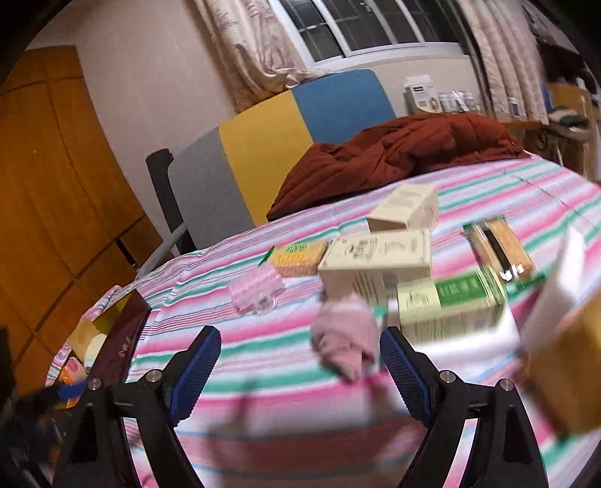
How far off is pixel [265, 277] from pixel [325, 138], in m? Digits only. 0.765
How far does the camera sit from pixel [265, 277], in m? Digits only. 0.260
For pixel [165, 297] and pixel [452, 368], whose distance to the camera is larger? pixel [165, 297]
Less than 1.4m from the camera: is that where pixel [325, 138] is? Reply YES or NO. YES
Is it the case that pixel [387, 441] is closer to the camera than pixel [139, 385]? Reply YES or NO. NO
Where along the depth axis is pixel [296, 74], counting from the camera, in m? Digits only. 0.770
